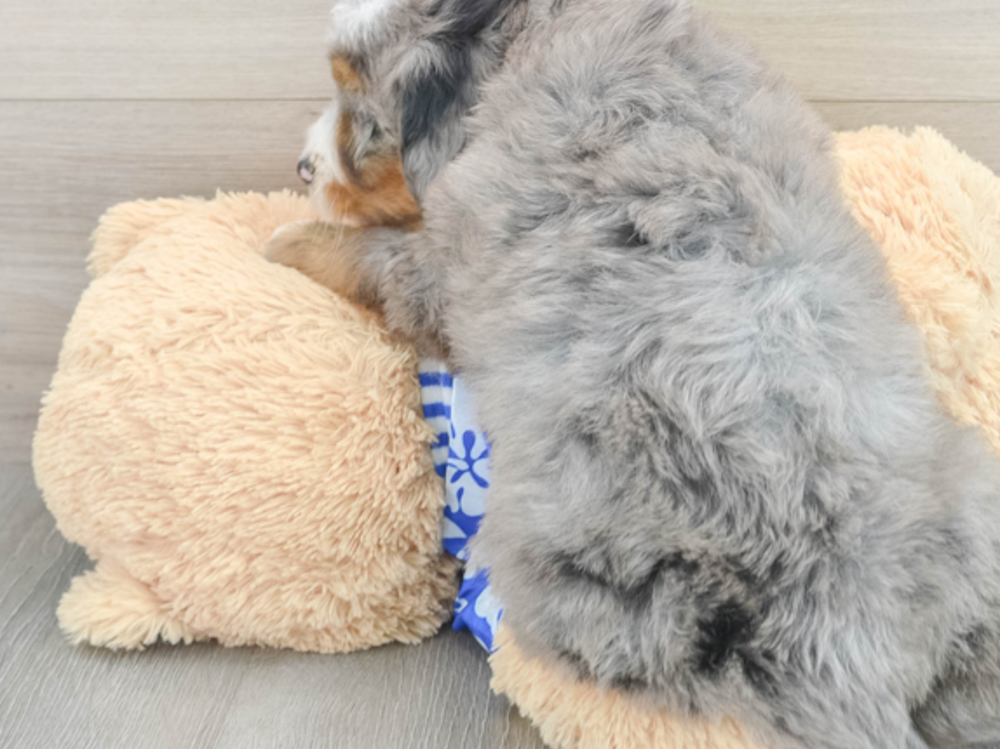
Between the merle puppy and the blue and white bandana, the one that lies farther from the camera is the blue and white bandana.
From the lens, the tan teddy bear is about 28.3 inches away.
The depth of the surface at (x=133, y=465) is 28.8 inches.
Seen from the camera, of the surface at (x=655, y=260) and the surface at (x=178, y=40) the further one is the surface at (x=178, y=40).
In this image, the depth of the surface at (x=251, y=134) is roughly 33.7 inches.
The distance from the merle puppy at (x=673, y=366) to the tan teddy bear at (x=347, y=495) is 7.4 inches.
